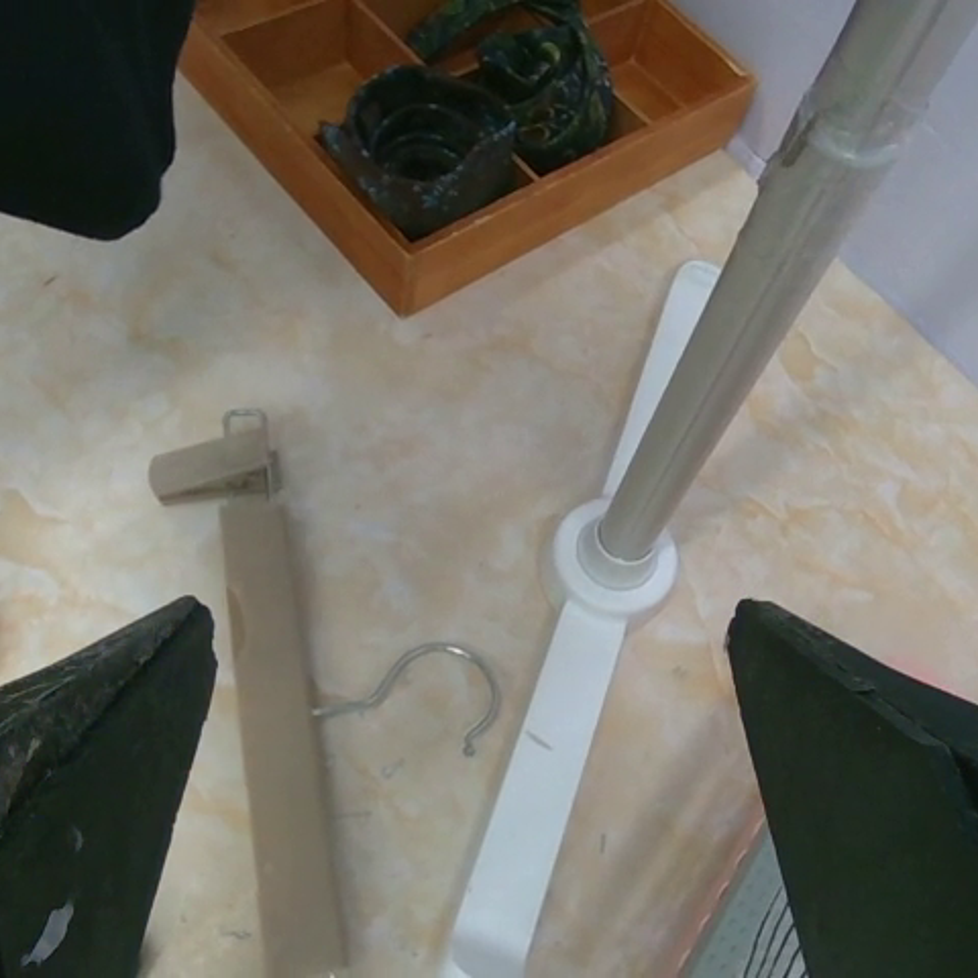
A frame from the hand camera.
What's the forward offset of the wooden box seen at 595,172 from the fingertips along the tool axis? ~0.358 m
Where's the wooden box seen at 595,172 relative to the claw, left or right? right
